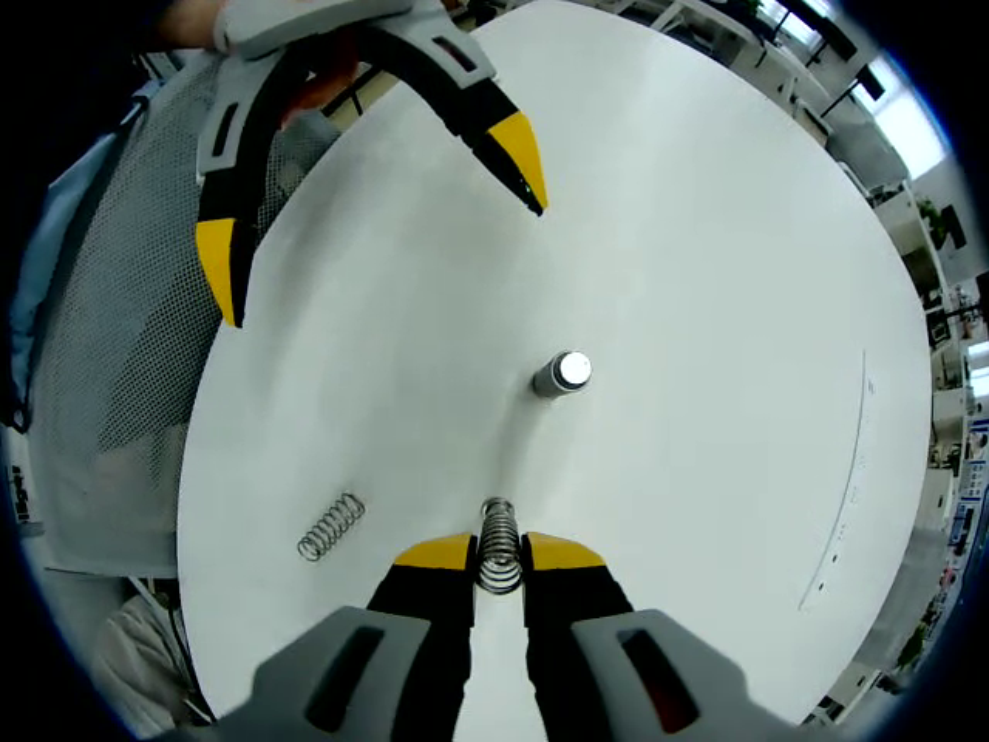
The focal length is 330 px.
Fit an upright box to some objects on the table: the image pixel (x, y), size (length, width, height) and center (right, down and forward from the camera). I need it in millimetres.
1. silver metal cylinder: [569, 371]; [14, 13, 59]; [28, 4, 146] mm

